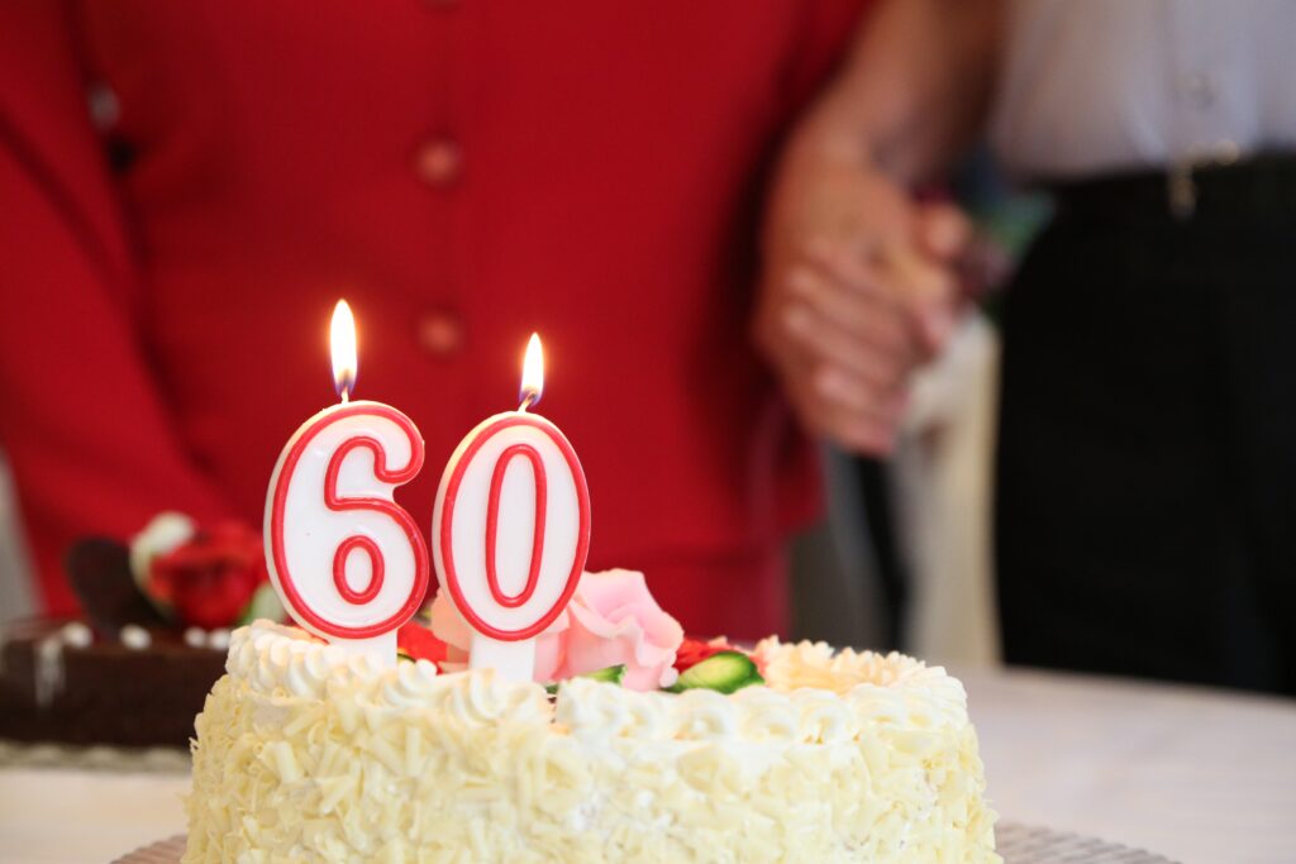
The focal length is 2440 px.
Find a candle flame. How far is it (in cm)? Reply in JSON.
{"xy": [343, 349], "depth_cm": 56.3}
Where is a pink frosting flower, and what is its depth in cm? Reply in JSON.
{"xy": [590, 633], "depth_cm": 57.8}
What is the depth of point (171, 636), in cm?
78.0
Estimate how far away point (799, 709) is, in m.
0.547
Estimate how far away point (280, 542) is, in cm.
55.8
